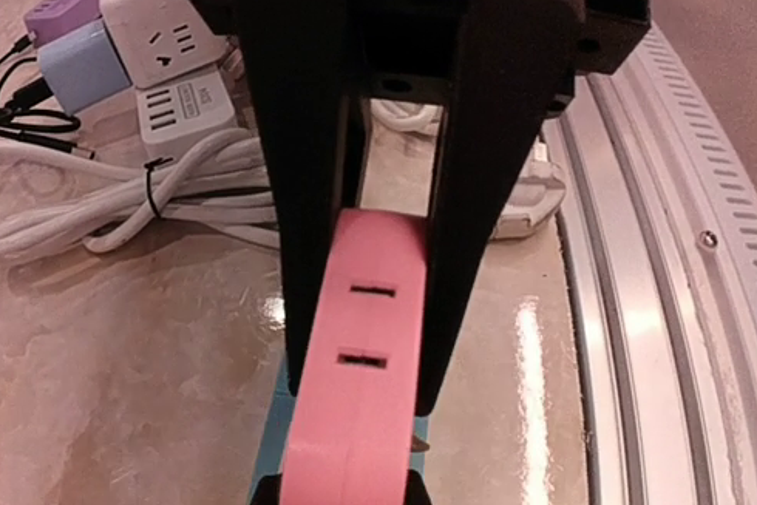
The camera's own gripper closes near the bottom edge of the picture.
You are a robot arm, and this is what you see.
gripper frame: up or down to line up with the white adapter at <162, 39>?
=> up
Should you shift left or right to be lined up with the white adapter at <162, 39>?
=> left
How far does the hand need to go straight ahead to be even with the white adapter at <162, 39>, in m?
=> about 0.219 m
